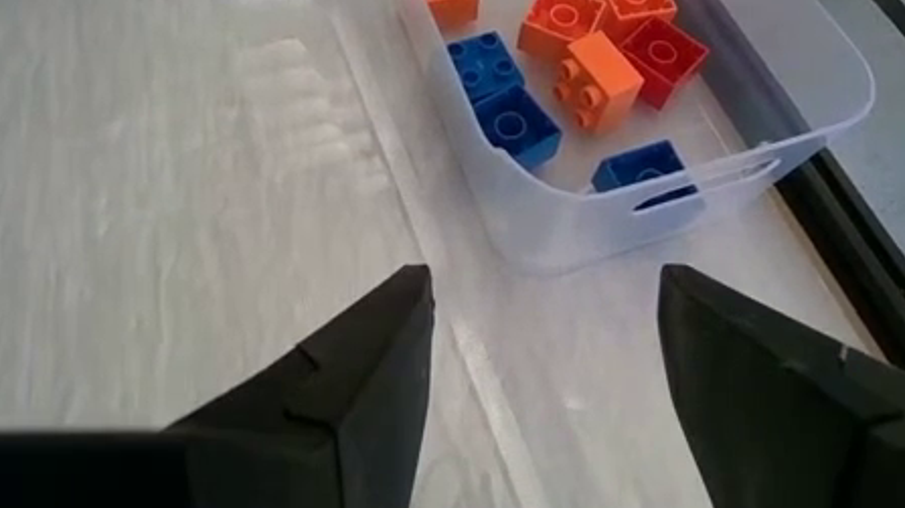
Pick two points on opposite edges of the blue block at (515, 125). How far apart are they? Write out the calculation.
Real size ≈ 3.6 cm
Edges: (490, 96), (546, 160)
Size in pixels = √((546 - 490)² + (160 - 96)²) = 85 px
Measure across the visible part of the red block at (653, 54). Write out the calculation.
Real size ≈ 3.3 cm
Edges: (633, 35), (683, 82)
Size in pixels = √((683 - 633)² + (82 - 35)²) = 69 px
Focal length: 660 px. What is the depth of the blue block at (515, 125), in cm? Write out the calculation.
Depth = focal length × real size / size in pixels = 660 × 3.6 / 85 = 28.0 cm
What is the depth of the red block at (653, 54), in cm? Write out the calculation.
Depth = focal length × real size / size in pixels = 660 × 3.3 / 69 = 31.6 cm
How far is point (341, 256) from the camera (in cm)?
26.9
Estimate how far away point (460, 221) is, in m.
0.281
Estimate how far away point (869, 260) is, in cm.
27.0
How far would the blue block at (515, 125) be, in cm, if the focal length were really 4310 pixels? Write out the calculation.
Depth = focal length × real size / size in pixels = 4310 × 3.6 / 85 = 182.5 cm
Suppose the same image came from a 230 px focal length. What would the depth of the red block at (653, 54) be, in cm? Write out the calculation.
Depth = focal length × real size / size in pixels = 230 × 3.3 / 69 = 11.0 cm
